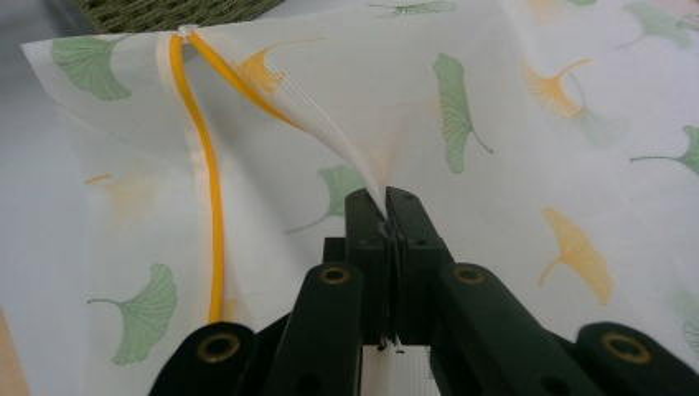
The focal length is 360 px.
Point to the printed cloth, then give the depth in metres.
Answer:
(497, 124), 0.24 m
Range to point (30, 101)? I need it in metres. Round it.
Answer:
0.28 m.
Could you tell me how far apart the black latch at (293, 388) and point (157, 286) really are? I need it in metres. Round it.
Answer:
Not in this picture.
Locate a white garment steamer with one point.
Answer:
Not in view.
